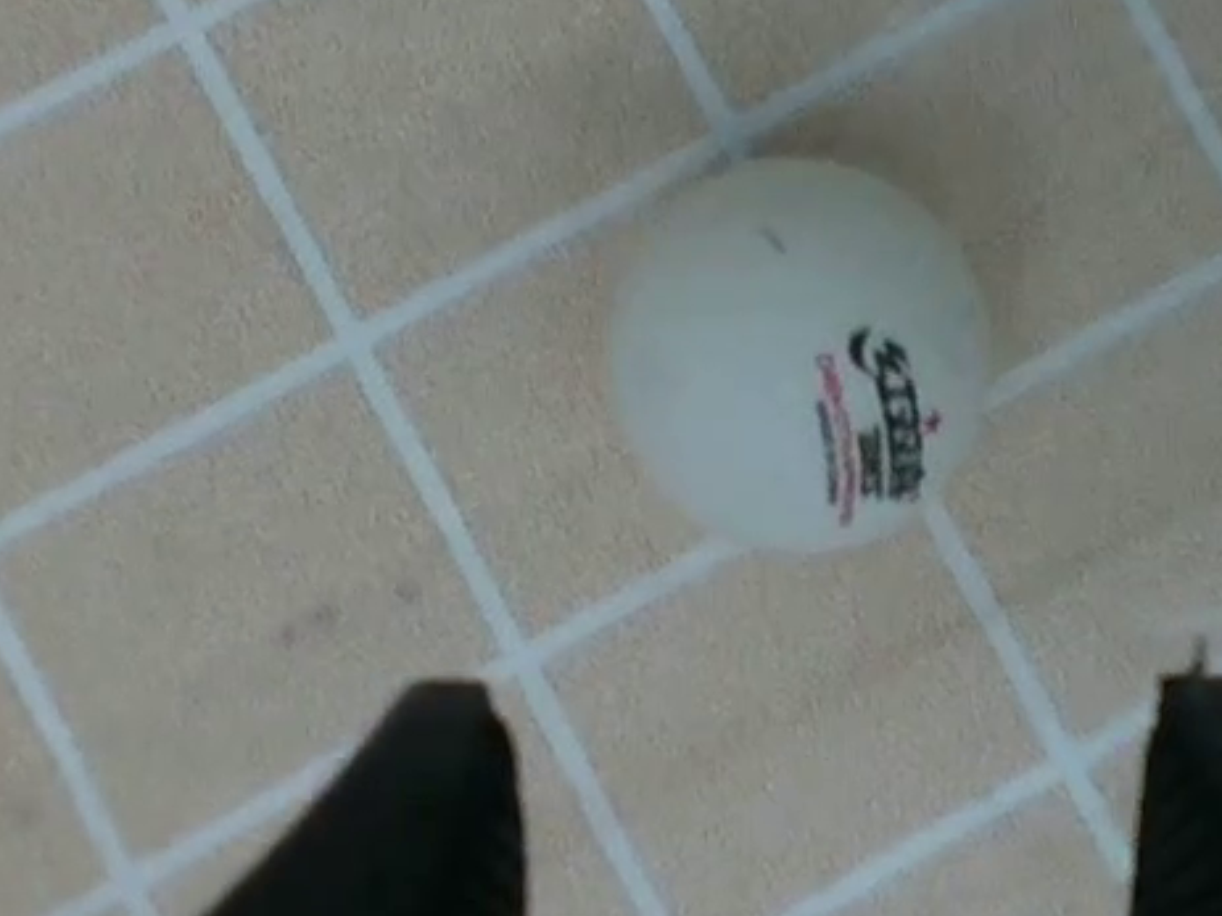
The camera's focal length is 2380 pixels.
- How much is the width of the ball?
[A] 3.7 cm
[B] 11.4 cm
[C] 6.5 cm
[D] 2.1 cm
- A
